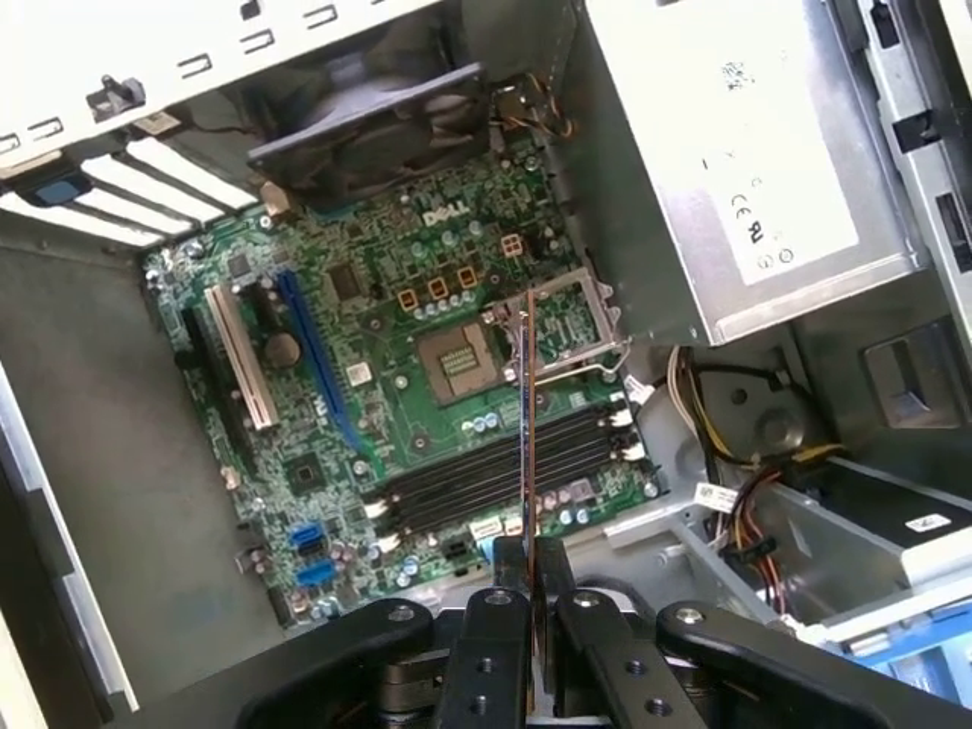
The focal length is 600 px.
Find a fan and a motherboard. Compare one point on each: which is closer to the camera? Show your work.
Fan: at (372, 113), depth: about 21.0 cm
Motherboard: at (345, 340), depth: about 35.5 cm
Depths: 21.0 < 35.5
Closer: fan
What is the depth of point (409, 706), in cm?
10.3
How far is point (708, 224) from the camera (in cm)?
20.8
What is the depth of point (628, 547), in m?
0.371
